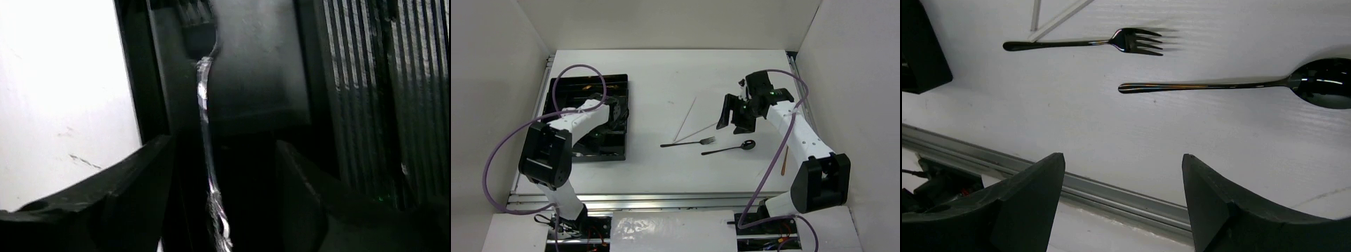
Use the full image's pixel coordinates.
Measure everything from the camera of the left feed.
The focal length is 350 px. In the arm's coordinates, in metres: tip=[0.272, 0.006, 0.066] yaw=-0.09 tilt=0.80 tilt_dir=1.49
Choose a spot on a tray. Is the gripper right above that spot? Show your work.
Tray: pixel (359, 70)
Where the gripper would land: (226, 128)
Offset right in the image ≈ 0.075 m
Offset up in the image ≈ 0.034 m
Image right, in the arm's axes = (cos(yaw), sin(yaw)) = (cos(-0.09), sin(-0.09)) = (0.996, -0.090)
Image up, in the arm's axes = (-sin(yaw), cos(yaw)) = (0.090, 0.996)
Move = offset right * image right + offset up * image up = 0.075 * (0.996, -0.090) + 0.034 * (0.090, 0.996) = (0.078, 0.027) m
Target = tip + move = (0.272, 0.006) + (0.078, 0.027) = (0.350, 0.033) m
Distance to move = sqrt(0.078^2 + 0.027^2) = 0.083 m
Lined up (within 0.02 m)? 0.083 >= 0.02, so no
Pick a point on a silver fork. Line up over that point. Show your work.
Silver fork: pixel (203, 83)
Where the gripper would land: (226, 128)
Offset right in the image ≈ -0.013 m
Offset up in the image ≈ 0.026 m
Image right, in the arm's axes = (cos(yaw), sin(yaw)) = (cos(-0.09), sin(-0.09)) = (0.996, -0.090)
Image up, in the arm's axes = (-sin(yaw), cos(yaw)) = (0.090, 0.996)
Move = offset right * image right + offset up * image up = -0.013 * (0.996, -0.090) + 0.026 * (0.090, 0.996) = (-0.011, 0.027) m
Target = tip + move = (0.272, 0.006) + (-0.011, 0.027) = (0.261, 0.033) m
Distance to move = sqrt((-0.011)^2 + 0.027^2) = 0.029 m
Already lined up (within 0.02 m)? 0.029 >= 0.02, so no
